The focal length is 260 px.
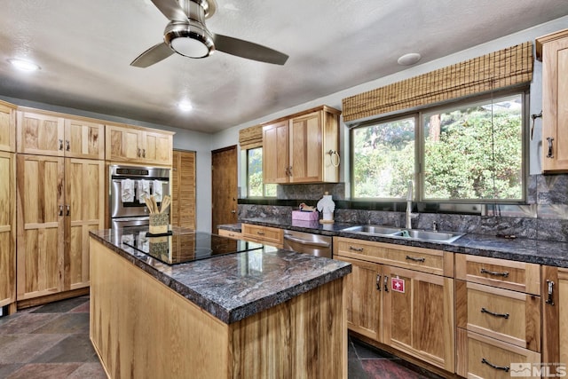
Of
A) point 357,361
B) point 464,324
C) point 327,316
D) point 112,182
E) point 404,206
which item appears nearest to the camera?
point 327,316

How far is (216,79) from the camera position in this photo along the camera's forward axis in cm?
275

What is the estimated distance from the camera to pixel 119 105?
3496 mm

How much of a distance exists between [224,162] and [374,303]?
3.64m

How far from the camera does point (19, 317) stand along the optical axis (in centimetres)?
270

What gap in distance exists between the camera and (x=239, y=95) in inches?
126

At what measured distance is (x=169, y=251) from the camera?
1366mm

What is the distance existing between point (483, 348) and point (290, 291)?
1.50 m

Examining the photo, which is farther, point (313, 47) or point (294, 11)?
point (313, 47)

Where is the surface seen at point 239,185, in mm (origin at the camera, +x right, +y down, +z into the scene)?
(-767, -61, 4516)

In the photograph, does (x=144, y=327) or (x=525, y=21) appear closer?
(x=144, y=327)

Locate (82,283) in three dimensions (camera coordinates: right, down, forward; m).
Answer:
(-2.43, 1.14, 3.19)

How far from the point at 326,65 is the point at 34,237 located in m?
3.56

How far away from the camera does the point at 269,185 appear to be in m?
4.12

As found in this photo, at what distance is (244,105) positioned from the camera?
356 centimetres

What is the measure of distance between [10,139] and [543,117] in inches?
180

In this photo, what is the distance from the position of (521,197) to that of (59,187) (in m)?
4.49

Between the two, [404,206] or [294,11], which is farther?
[404,206]

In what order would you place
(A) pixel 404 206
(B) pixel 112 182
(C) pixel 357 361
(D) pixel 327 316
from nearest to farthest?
(D) pixel 327 316
(C) pixel 357 361
(A) pixel 404 206
(B) pixel 112 182

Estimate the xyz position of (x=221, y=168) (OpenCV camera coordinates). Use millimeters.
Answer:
(-1182, -402, 4984)

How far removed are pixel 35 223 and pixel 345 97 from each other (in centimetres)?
372

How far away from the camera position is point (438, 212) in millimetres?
2320

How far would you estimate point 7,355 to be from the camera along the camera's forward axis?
2070 millimetres
